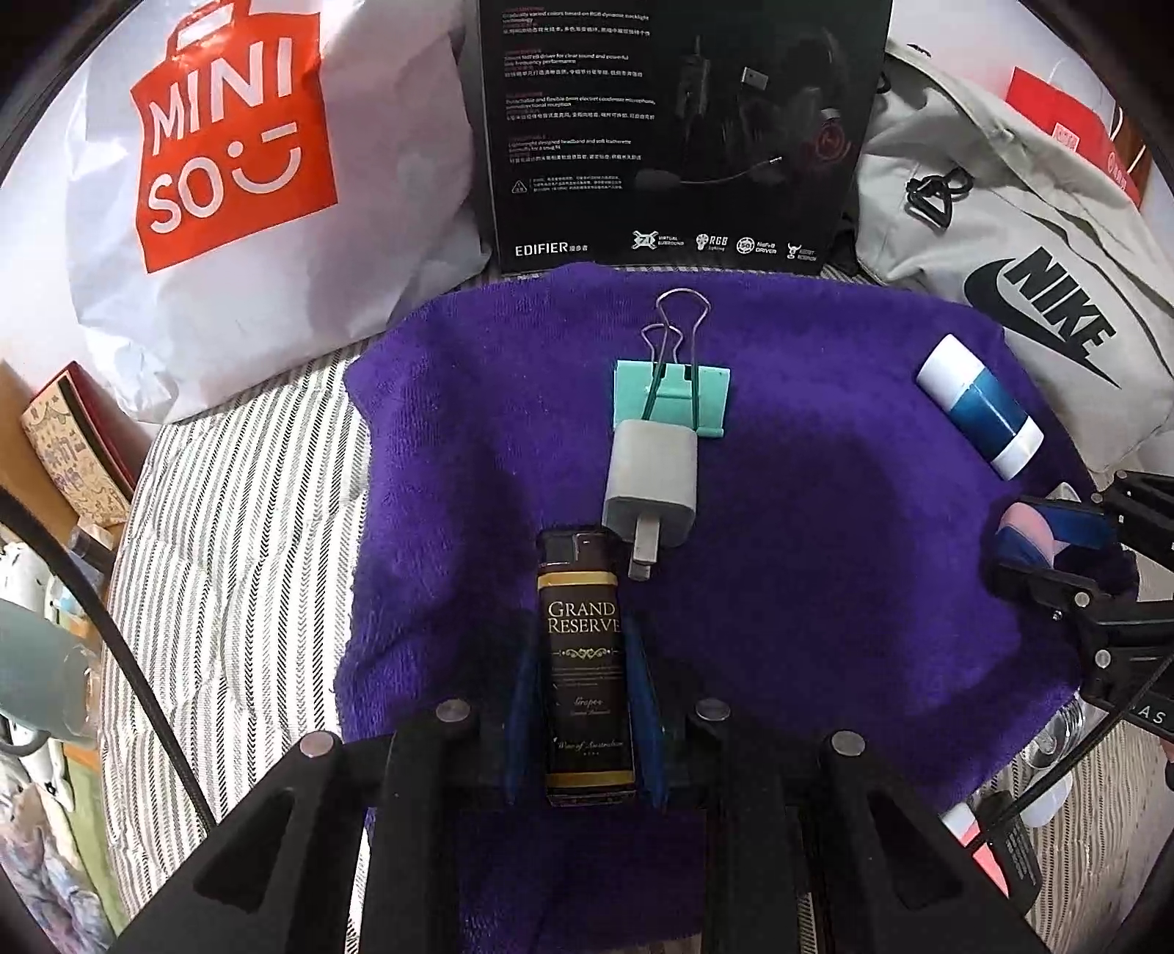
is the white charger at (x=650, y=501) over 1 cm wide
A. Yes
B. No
A
